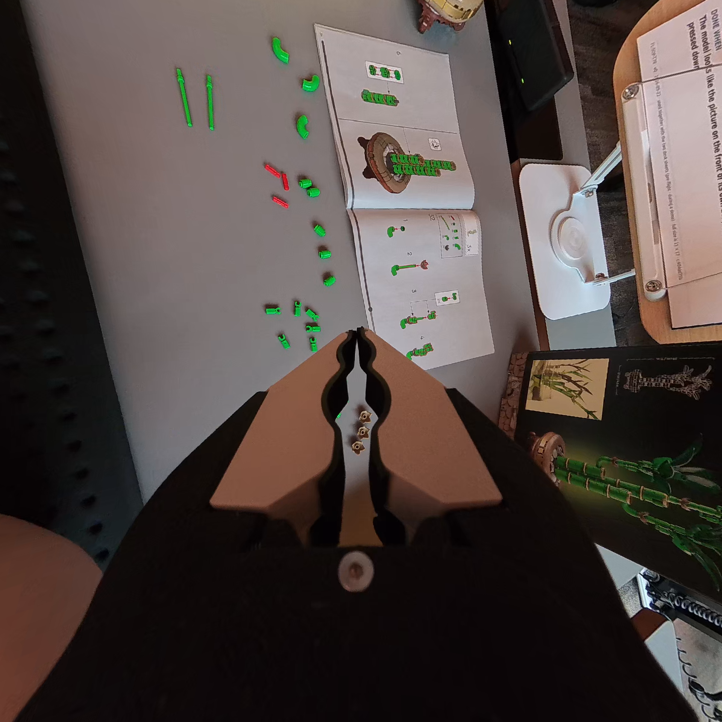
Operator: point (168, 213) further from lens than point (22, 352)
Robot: Yes.
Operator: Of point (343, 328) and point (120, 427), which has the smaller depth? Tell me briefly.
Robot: In the comparison between point (343, 328) and point (120, 427), the closer to the camera is point (120, 427).
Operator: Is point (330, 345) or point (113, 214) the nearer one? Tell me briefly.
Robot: Of point (330, 345) and point (113, 214), the shallower in depth is point (330, 345).
